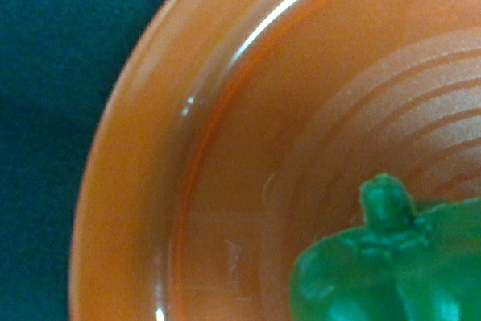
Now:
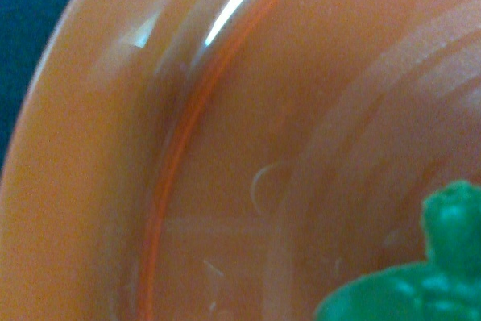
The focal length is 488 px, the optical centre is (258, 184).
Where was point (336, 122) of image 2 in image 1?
[307, 141]
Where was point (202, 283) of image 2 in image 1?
[216, 257]
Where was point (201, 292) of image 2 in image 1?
[215, 263]
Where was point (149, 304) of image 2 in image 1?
[179, 273]
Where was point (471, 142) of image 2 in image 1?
[399, 153]
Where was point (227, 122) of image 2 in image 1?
[231, 143]
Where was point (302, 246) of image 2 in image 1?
[286, 228]
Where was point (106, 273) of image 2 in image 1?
[150, 250]
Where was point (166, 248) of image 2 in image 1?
[190, 232]
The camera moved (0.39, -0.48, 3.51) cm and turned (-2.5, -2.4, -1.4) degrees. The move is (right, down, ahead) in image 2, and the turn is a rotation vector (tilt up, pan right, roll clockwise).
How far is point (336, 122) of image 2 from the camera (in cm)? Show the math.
Match in image 1: (307, 141)
Lens distortion: small
Corrected for the turn = (307, 141) rotated by (2.5, 2.4, 1.4) degrees = (329, 121)
Shift in x = 329 − 336 = -7 px, too small to triangulate
Depth ≈ 8.3 cm
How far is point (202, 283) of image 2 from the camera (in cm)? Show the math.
Match in image 1: (216, 257)
Lens distortion: small
Corrected for the turn = (216, 257) rotated by (2.5, 2.4, 1.4) degrees = (235, 234)
Shift in y = 234 − 283 = -49 px
Pixels from centre = 234 − 184 = 50 px
Depth = (focal length × move down − pixels from centre × move ahead) / shift = (488 × (-0.48) − 50 × 3.51) / (-49) = (-234.24 − 175.5) / (-49) = -409.74 / (-49) = 8.4 cm
